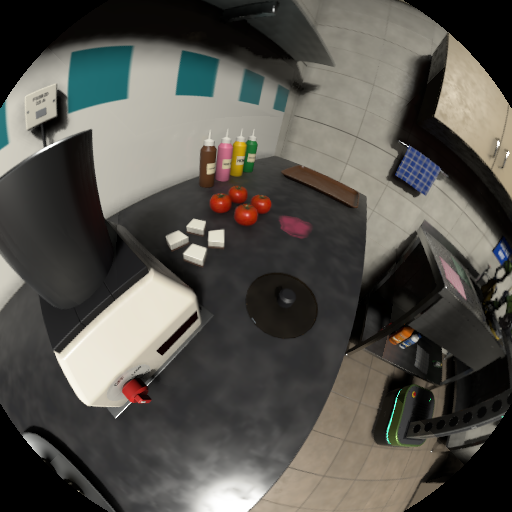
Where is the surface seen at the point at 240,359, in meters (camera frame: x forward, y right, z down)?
(0.216, -0.021, 0.142)

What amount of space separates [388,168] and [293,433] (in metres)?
1.27

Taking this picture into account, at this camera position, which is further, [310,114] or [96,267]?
[310,114]

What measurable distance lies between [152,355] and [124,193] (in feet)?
1.44

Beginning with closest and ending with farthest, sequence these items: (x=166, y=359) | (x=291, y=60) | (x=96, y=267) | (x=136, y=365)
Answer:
(x=96, y=267), (x=136, y=365), (x=166, y=359), (x=291, y=60)

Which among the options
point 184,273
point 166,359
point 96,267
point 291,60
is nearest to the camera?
point 96,267

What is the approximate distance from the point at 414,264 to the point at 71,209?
1.62 metres

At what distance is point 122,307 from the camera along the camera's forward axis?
0.12 meters

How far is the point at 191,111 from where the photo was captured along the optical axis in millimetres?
395

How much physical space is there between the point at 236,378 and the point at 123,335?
152 millimetres

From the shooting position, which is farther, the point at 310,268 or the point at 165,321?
the point at 310,268

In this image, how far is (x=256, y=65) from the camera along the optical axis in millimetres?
422

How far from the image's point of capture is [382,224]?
1.01 meters

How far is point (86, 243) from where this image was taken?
90mm

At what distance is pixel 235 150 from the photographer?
0.56m

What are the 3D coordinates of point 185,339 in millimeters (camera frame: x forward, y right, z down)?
(211, -96, 114)

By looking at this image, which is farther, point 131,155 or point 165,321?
point 131,155

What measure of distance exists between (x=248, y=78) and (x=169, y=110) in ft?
1.26

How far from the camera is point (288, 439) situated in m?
0.14

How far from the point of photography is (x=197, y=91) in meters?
0.36

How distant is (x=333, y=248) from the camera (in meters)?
0.43

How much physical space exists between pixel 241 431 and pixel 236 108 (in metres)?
0.89

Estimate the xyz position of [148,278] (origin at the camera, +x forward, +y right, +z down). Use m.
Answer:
(0.144, -0.100, 0.021)
